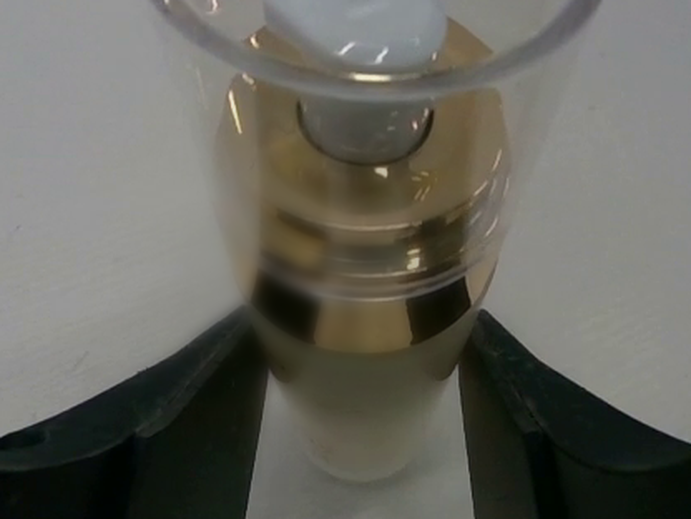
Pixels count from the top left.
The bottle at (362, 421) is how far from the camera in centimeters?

About 9.3 cm.

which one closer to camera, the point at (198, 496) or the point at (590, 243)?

the point at (198, 496)

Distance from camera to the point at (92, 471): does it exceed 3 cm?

yes

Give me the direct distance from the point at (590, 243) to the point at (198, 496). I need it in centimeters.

20.6 cm

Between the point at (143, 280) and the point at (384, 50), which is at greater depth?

That's the point at (143, 280).

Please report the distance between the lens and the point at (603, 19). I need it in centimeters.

The camera is 32.7 cm from the point at (603, 19).

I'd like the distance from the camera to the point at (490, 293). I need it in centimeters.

The depth is 24.4 cm.

